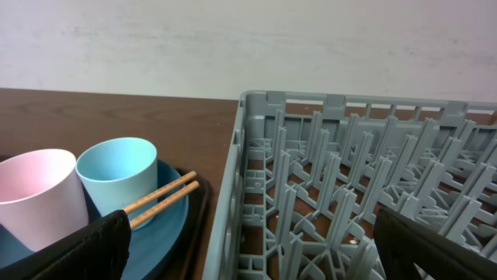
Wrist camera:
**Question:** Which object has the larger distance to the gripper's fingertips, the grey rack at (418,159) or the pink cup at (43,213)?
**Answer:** grey rack

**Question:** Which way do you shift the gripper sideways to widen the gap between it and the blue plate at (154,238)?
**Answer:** right

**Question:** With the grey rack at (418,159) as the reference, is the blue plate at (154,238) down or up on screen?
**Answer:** down

